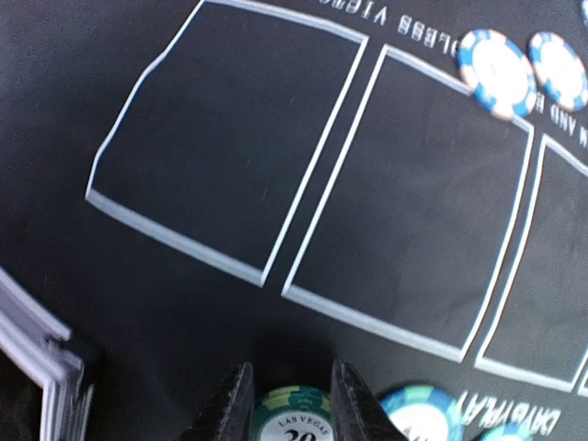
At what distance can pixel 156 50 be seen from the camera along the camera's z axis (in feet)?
0.34

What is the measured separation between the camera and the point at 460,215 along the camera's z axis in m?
0.10

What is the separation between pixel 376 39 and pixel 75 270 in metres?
0.14

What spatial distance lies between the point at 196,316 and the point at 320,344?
0.137ft

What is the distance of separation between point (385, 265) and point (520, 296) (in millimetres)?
58

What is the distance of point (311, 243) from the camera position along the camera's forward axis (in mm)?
98

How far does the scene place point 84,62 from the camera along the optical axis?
104 millimetres

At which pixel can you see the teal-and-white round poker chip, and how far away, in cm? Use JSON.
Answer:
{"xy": [292, 418], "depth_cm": 8.6}

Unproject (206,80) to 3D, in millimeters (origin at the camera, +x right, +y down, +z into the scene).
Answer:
(-30, -49, 102)

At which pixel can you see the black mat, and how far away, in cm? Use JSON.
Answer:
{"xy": [230, 138], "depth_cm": 10.0}

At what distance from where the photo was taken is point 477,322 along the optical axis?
9.4 centimetres

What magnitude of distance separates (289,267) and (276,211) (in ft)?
0.06

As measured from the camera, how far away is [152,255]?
9.9 centimetres

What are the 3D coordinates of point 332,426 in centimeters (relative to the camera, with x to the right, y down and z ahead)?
(1.3, 6.9, 8.7)

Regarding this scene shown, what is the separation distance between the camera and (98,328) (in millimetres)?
98

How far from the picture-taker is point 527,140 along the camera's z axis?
0.10 metres
